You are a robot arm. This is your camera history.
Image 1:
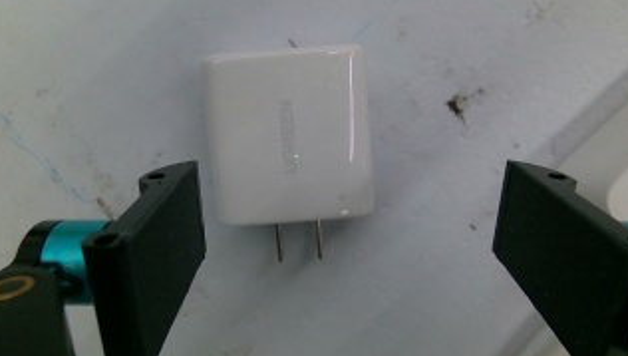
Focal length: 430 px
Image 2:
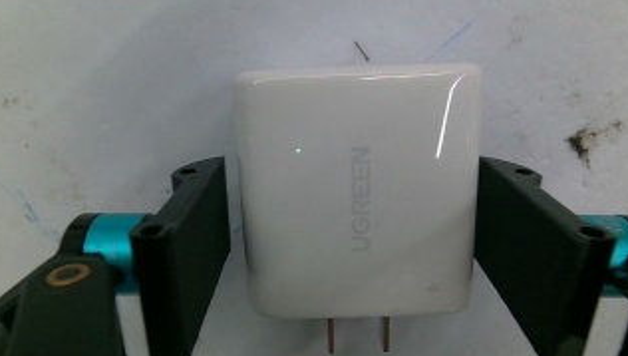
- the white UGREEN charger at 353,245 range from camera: 83mm
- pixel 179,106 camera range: 104mm
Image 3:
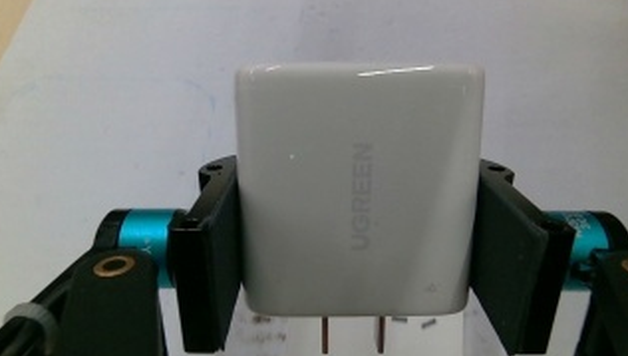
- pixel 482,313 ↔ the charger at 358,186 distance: 197mm
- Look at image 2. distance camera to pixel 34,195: 109mm
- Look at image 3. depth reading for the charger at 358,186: 74mm
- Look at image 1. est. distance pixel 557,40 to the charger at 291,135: 98mm
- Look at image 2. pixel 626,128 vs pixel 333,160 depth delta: 24mm
